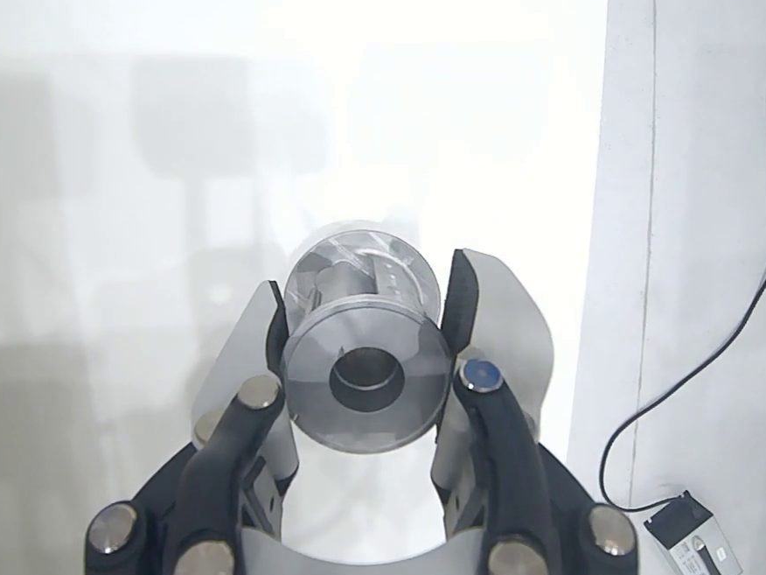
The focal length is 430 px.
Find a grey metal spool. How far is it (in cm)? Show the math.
Location: (365, 373)
Opposite edges: (287, 341), (444, 341)
Size in pixels = 444 − 287 = 157 px
Real size ≈ 3.7 cm
Distance from the camera = focal length × real size / size in pixels = 430 × 3.7 / 157 = 10.1 cm
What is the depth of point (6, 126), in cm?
14.4
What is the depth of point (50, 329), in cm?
16.1
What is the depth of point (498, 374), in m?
0.09
